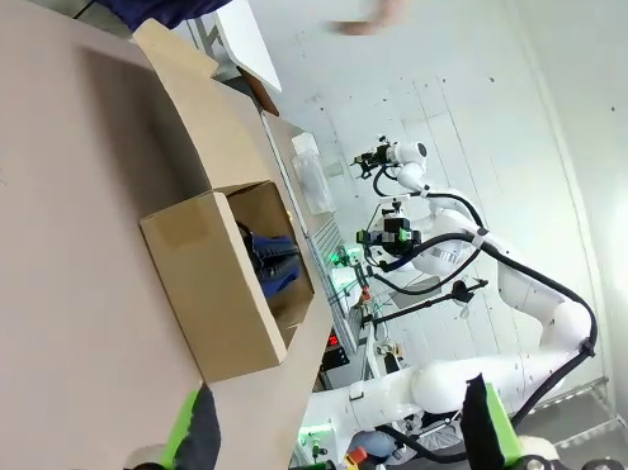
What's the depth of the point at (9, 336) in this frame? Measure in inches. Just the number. 9.3
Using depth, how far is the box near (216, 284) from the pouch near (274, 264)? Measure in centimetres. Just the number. 7.8
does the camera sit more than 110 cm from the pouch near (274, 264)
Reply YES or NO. NO
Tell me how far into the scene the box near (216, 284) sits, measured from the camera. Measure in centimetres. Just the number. 42.9
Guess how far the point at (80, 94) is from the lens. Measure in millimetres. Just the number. 391
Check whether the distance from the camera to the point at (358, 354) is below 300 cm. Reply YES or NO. YES
